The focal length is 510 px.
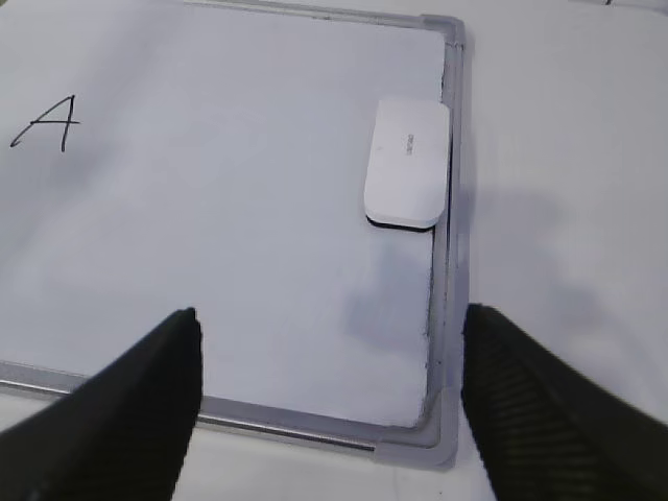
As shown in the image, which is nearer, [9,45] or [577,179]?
[577,179]

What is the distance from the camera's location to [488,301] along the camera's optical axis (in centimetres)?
37.3

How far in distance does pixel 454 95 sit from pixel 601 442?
0.45 m

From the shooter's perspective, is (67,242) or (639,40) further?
(639,40)

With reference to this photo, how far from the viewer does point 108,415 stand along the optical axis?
76mm

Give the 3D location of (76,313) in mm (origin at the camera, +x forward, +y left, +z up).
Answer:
(361, 182, -57)

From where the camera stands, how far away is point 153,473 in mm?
91

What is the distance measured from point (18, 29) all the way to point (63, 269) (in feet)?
1.05

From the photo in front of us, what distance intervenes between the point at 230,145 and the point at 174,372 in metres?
0.37

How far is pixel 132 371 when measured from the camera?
0.09m

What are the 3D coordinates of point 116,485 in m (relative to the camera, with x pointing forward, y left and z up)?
(0.075, 0.032, -0.037)

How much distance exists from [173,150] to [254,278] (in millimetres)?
149

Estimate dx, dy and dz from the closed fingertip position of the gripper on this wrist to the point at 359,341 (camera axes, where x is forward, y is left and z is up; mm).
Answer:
(227, -17, -50)

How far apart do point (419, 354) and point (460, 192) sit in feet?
0.49

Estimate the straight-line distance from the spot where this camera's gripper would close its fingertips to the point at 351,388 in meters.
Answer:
0.22

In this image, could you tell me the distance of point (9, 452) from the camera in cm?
6.6

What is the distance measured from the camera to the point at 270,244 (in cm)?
39.3

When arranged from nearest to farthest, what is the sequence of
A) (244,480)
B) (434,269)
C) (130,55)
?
(244,480), (434,269), (130,55)

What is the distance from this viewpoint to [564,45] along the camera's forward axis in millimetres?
537

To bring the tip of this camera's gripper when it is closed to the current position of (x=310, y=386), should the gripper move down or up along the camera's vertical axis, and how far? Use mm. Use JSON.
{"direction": "down", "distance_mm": 75}

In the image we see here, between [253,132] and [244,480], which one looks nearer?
[244,480]

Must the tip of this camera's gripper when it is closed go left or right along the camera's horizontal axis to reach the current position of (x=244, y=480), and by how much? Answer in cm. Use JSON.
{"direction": "left", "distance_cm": 5.3}

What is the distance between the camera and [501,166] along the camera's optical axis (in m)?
0.44

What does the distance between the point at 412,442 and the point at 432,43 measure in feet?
1.29

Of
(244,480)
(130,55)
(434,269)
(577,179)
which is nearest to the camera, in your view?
(244,480)

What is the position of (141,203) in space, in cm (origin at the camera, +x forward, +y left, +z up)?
(41.6, 15.8, 2.3)

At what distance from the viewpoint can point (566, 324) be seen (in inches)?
14.25
